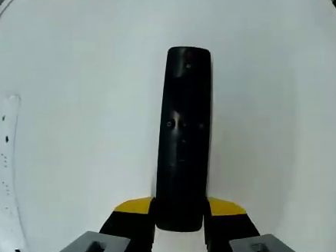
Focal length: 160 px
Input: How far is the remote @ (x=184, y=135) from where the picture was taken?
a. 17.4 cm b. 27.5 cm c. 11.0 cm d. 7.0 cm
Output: c
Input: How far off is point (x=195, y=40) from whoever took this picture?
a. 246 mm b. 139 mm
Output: b
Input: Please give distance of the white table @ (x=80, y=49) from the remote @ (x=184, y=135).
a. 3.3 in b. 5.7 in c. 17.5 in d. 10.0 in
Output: b
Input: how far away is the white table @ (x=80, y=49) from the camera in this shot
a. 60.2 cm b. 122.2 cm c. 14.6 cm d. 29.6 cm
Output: c
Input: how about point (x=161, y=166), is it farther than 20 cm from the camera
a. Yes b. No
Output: b
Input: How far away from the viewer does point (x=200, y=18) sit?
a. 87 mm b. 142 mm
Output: b
